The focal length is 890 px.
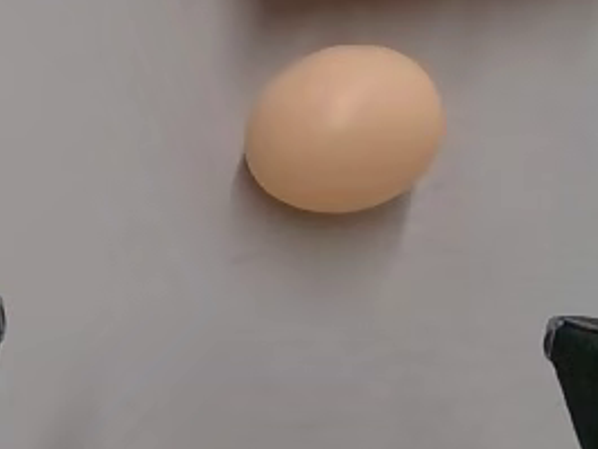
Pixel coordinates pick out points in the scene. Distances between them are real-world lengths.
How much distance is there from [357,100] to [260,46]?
4.3 cm

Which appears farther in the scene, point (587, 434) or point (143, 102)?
point (143, 102)

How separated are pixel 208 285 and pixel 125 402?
3.2 centimetres

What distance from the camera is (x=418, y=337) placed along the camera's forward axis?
0.668 feet

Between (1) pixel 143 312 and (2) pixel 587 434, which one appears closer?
(2) pixel 587 434

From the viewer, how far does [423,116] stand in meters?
0.199

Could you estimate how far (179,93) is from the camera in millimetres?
214

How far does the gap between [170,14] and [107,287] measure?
74 mm

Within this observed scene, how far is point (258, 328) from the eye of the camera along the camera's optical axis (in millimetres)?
195

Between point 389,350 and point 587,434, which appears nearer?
point 587,434

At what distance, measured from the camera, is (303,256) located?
20.6 centimetres

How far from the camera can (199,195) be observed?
205 millimetres

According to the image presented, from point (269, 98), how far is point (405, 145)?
0.032 meters

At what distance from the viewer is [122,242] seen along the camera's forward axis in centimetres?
19.5

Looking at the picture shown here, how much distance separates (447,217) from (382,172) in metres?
0.031

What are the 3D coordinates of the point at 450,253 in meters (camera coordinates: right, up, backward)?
(0.036, -0.007, -0.216)

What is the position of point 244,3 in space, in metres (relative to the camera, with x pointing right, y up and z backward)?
(-0.014, 0.056, -0.232)

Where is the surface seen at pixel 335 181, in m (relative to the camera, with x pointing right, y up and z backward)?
(0.008, 0.009, -0.196)

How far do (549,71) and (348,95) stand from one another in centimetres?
7.8

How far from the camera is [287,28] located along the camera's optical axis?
232 mm

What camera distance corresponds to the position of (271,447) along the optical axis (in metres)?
0.184
